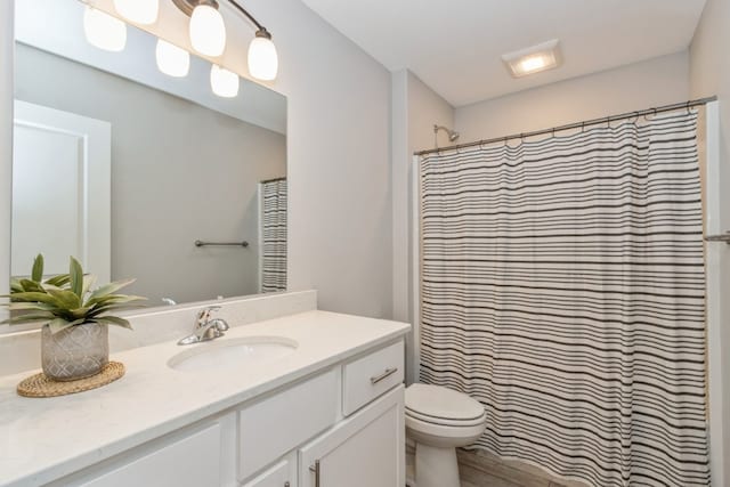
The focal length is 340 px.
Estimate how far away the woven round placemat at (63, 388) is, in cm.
75.6
